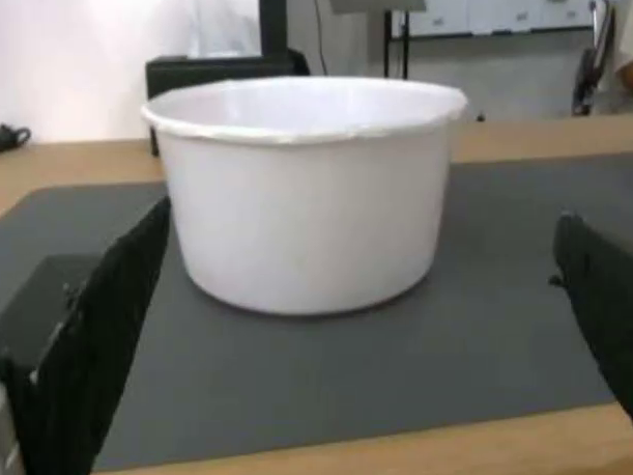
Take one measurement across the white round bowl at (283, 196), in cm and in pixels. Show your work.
Physical span ≈ 18.1 cm
Edge pixels: (171, 196), (443, 196)
Apparent span = 443 − 171 = 272 px
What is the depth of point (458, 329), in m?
0.307
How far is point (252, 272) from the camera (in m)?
0.317
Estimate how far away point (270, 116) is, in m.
0.470
